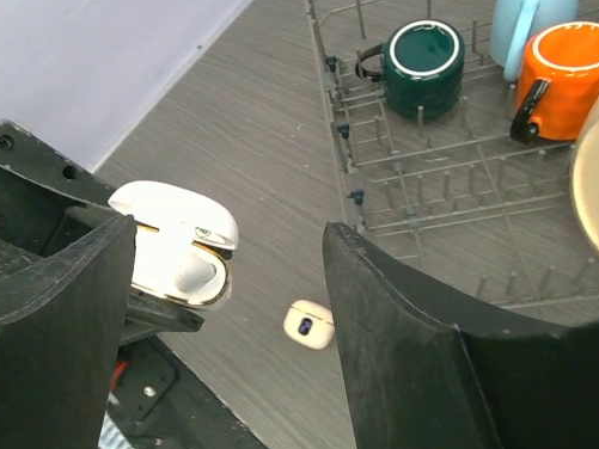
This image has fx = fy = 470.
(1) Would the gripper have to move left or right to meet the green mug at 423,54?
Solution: Right, as far as I can tell.
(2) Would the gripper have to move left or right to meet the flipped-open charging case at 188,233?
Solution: Left, as far as I can tell.
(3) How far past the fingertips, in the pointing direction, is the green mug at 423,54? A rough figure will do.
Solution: 33 cm or so.
